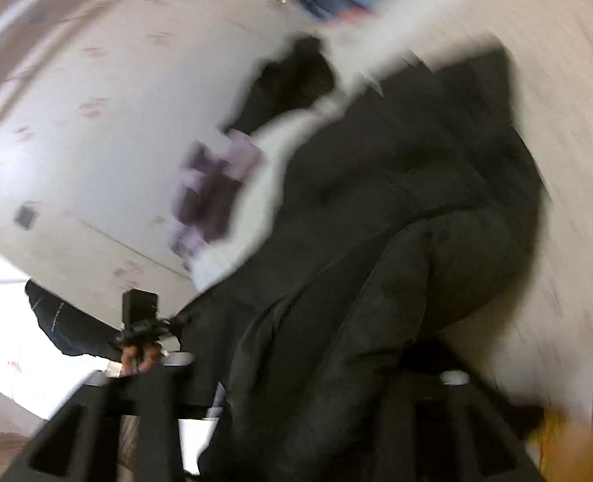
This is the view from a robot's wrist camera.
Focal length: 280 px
**Question:** Which is further into the scene, pixel column 88, row 192 or pixel column 189, row 203? Answer in a sentence.
**Answer:** That would be pixel column 88, row 192.

**Question:** farther from camera: pixel column 261, row 158 or pixel column 301, row 15? Answer in a sentence.
**Answer:** Pixel column 301, row 15 is deeper.

**Question:** Is pixel column 222, row 37 at less than 300cm from the camera? True or false?
**Answer:** True.

**Question:** How far are pixel column 261, row 158 and pixel column 106, row 52 from each other? Answer in cm. Tell me briefly.
**Answer:** Roughly 96.1cm.

